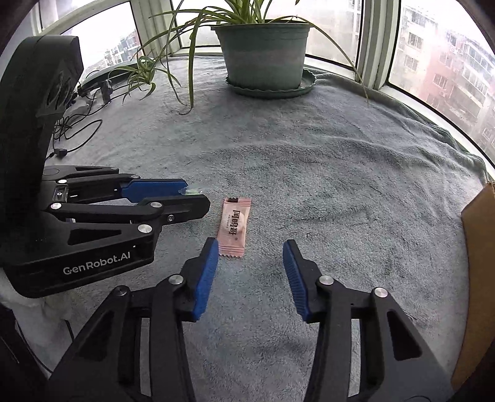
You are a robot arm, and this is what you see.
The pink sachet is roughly 2 centimetres across.
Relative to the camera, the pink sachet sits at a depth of 13 centimetres.
